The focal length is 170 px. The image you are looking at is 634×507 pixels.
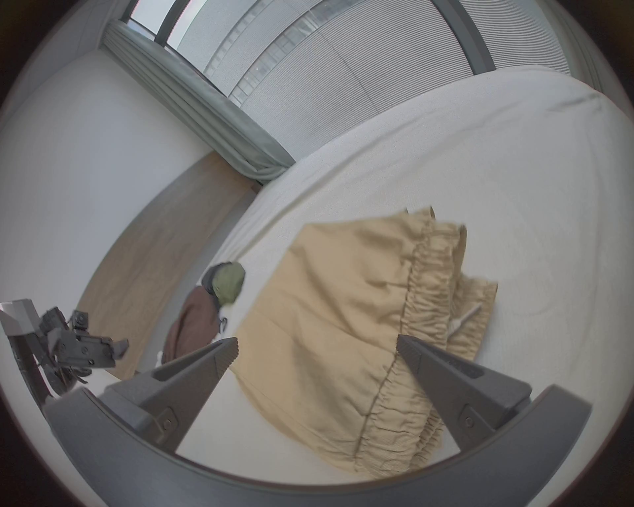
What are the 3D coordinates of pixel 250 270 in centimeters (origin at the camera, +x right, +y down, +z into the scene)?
(-16.6, 4.1, 41.2)

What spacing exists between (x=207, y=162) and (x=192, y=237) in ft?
1.772

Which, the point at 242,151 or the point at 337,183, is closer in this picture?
the point at 337,183

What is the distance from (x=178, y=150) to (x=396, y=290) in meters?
1.406

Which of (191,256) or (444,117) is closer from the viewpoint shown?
(444,117)

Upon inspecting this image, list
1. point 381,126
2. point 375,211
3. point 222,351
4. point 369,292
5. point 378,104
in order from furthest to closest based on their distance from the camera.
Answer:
point 378,104
point 381,126
point 375,211
point 369,292
point 222,351

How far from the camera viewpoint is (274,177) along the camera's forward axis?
3.625 ft

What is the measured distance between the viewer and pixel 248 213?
3.024ft

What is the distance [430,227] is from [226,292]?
1.367ft

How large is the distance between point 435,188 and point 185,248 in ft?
3.438

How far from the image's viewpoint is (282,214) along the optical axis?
1.628ft

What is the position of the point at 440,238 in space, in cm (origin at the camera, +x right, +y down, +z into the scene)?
(8.8, -1.1, 10.5)

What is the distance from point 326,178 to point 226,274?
37.6 cm

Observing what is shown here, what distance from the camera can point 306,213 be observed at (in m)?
0.396

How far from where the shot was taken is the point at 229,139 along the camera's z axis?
0.915m

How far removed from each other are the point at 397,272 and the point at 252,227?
63.1 centimetres

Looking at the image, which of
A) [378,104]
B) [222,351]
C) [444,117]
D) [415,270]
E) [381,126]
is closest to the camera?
[222,351]

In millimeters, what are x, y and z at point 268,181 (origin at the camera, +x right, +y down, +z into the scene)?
(-344, -529, 1163)

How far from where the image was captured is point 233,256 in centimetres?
56.9

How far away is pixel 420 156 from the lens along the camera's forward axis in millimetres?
246

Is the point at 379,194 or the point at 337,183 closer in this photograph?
the point at 379,194

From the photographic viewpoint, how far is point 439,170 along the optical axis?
19.8cm

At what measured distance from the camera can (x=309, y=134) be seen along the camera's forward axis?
97.4 centimetres
